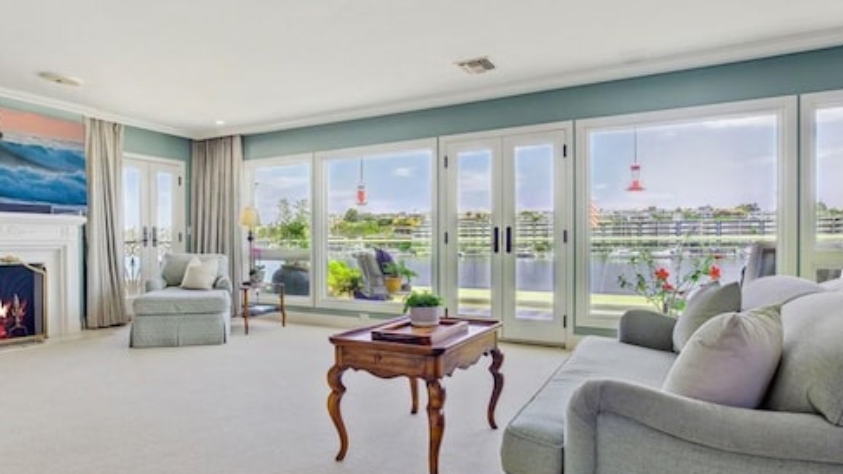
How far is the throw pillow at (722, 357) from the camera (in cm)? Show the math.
Opposite edges: (675, 359), (780, 359)
Actual size ≈ 28.9 cm
Size in the image = 780 − 675 = 105 px
Focal length ≈ 530 px
Depth = focal length × actual size / size in the image = 530 × 28.9 / 105 = 145.9 cm
